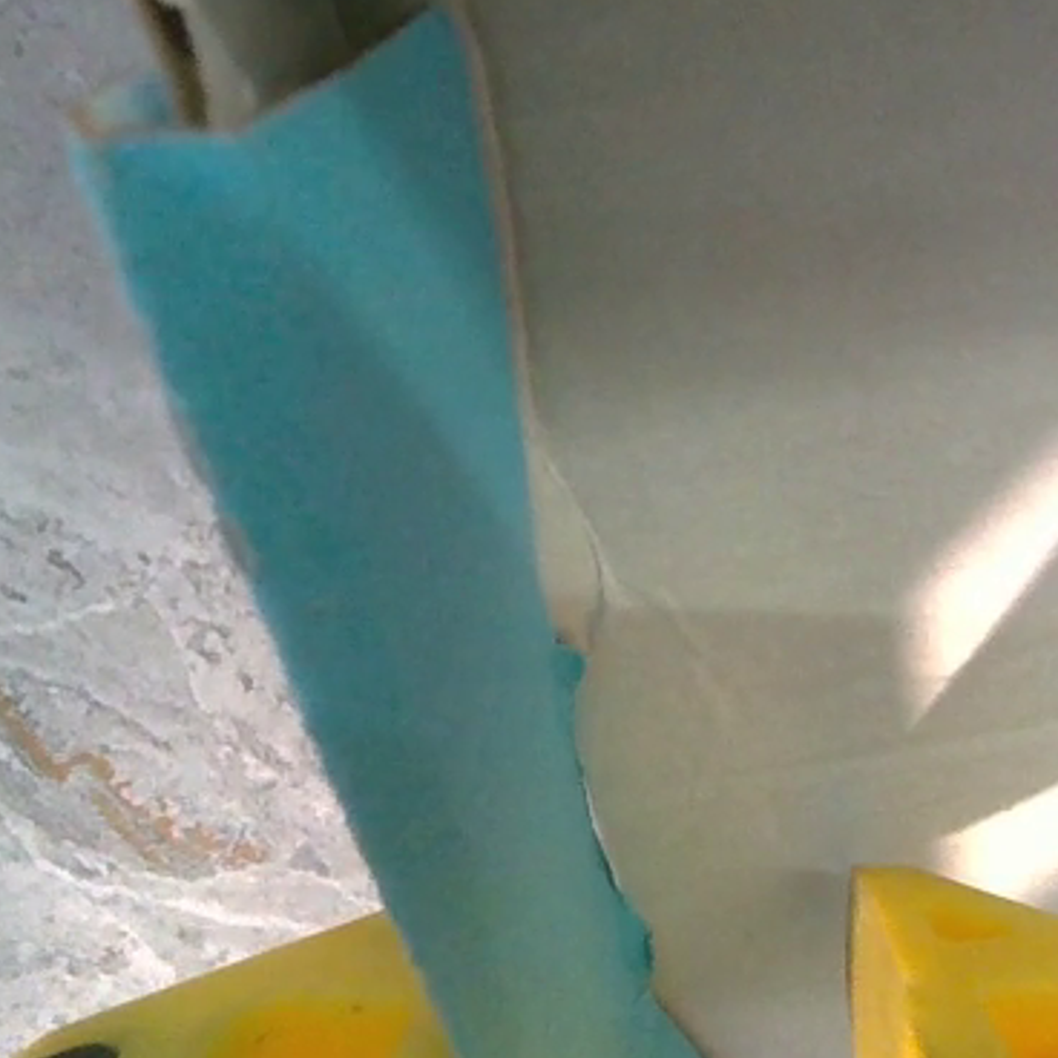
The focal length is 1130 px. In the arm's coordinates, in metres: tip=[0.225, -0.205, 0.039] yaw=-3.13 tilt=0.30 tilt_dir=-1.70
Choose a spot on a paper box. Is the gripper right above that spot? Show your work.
Paper box: at (1047, 248)
Spot straight below the gripper: (686, 815)
Offset right in the image ≈ 0.034 m
Offset up in the image ≈ 0.057 m
Image right, in the arm's axes = (cos(yaw), sin(yaw)) = (cos(-3.13), sin(-3.13)) = (-1.000, -0.012)
Image up, in the arm's axes = (-sin(yaw), cos(yaw)) = (0.012, -1.000)
Move = offset right * image right + offset up * image up = 0.034 * (-1.000, -0.012) + 0.057 * (0.012, -1.000) = (-0.033, -0.057) m
Target = tip + move = (0.225, -0.205) + (-0.033, -0.057) = (0.192, -0.262) m
Length of the move = sqrt((-0.033)^2 + (-0.057)^2) = 0.066 m
Lined up (within 0.02 m)? 0.066 >= 0.02, so no
